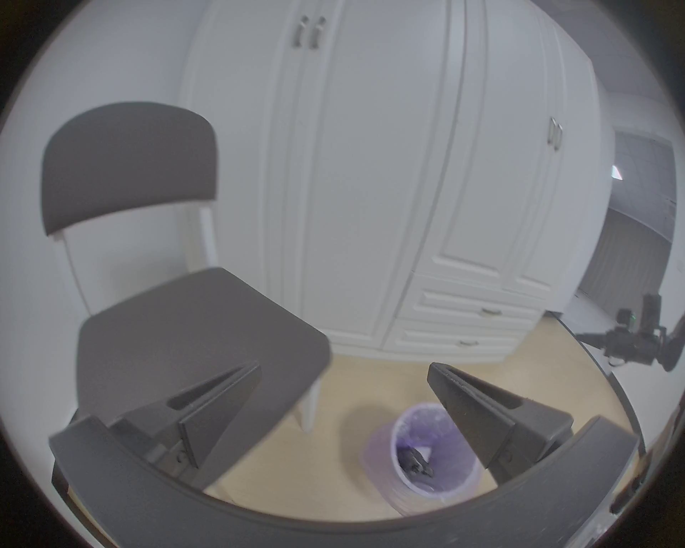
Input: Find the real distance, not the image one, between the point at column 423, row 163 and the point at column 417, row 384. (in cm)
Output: 79.9 centimeters
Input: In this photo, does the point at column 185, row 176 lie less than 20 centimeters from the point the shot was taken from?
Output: no
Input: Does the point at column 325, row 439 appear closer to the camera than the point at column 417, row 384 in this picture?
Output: yes
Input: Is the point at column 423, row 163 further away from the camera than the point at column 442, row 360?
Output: no
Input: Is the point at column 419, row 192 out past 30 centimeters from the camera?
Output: yes
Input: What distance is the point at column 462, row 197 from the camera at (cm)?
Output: 43.4 centimeters
